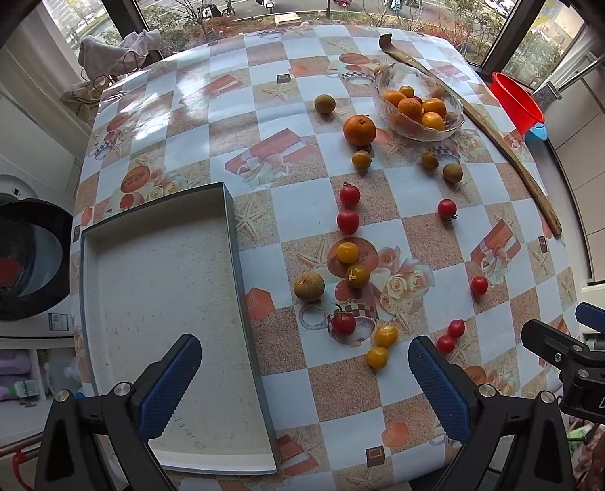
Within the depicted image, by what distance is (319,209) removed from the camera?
260 millimetres

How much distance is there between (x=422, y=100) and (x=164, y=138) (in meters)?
0.38

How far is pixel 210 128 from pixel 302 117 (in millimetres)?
122

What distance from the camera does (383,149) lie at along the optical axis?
0.917 ft

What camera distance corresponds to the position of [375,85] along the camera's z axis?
0.25m

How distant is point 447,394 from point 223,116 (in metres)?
0.36

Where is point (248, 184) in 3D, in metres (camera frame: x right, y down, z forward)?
(-0.060, -0.068, 0.269)

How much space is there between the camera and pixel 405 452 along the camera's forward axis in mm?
181

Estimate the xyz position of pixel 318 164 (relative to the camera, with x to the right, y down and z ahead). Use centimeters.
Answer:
(1.8, -9.2, 27.4)

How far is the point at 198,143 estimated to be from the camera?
0.29 meters

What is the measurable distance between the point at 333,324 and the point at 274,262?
0.08 meters

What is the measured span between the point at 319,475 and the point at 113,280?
12.93 inches

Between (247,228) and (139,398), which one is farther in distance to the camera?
(247,228)

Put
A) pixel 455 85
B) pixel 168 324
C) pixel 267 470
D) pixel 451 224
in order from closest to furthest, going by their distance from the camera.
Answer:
pixel 267 470, pixel 168 324, pixel 451 224, pixel 455 85

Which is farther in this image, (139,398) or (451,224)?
(451,224)

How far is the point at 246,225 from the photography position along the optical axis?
0.842ft

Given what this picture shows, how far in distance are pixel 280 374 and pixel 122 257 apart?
231 mm

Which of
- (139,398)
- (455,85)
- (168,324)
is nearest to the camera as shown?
(139,398)

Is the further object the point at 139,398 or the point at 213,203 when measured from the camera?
the point at 213,203

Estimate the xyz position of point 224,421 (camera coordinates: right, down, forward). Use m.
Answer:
(-0.080, 0.177, 0.199)

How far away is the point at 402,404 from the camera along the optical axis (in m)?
0.20

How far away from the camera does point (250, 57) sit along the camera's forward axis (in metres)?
0.34

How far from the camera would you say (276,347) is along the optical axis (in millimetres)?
225
